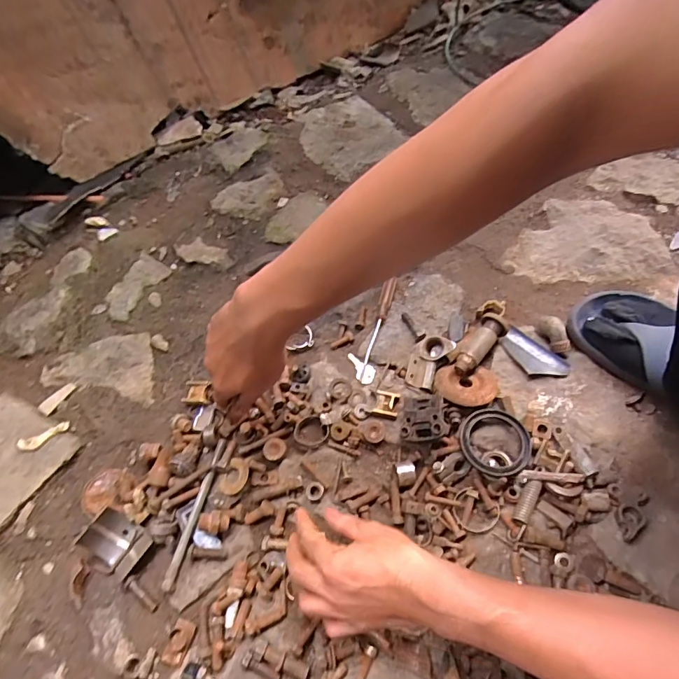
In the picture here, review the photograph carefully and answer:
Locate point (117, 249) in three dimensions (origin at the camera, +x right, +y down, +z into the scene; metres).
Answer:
(-0.336, -0.136, 0.671)

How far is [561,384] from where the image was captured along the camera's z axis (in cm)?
51.7

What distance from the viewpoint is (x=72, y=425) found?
536 millimetres

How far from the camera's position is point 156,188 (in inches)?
28.70

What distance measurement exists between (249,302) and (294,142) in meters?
0.52

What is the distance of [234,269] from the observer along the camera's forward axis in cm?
63.5

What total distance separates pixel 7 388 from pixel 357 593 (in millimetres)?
514

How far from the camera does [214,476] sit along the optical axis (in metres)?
0.50

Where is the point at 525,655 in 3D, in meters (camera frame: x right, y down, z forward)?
(0.122, 0.207, 0.290)

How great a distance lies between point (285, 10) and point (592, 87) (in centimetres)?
81.4

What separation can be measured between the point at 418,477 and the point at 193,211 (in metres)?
0.52

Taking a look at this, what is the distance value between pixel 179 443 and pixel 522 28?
955 millimetres

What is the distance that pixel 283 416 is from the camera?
52.4 cm

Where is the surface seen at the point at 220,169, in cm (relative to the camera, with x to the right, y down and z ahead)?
(-19.5, -27.9, 72.5)

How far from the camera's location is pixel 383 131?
0.75 metres

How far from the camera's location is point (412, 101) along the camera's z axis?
2.563 ft

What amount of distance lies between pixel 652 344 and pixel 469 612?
361 millimetres

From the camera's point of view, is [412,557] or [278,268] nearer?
[278,268]

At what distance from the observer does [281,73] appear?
0.85 meters

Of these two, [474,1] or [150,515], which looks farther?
[474,1]

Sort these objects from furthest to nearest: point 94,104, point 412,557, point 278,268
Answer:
point 94,104
point 412,557
point 278,268

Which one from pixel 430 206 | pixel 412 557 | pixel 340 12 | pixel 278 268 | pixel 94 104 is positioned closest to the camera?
pixel 430 206

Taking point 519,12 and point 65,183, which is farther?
point 519,12
